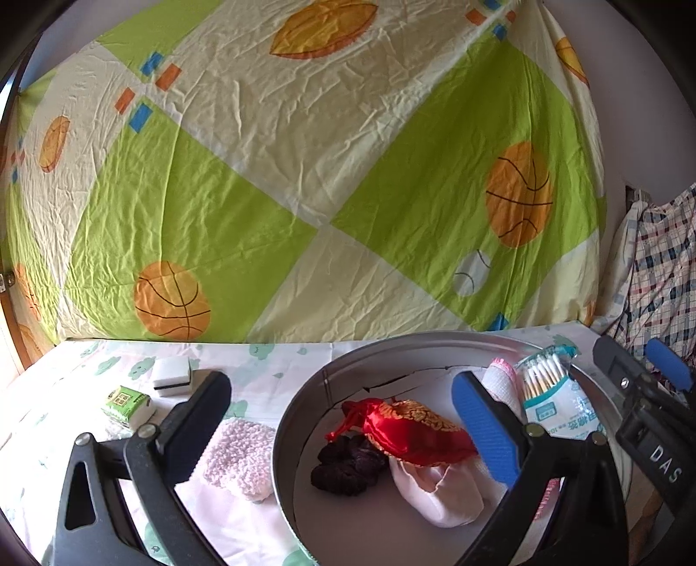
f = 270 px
Operator: From where this photo was taken, how far away is the round tin at pixel column 300, row 400 in cm?
Robot: About 19.7 centimeters
Operator: What is the depth value of the point at column 172, row 405 in cm?
Robot: About 26.0 centimeters
Operator: Estimate, in the real 3D scene, the distance from the cotton swab pack at pixel column 553, row 396 to the round tin at pixel column 300, row 400. Give it in cm.
Robot: About 21.1 centimeters
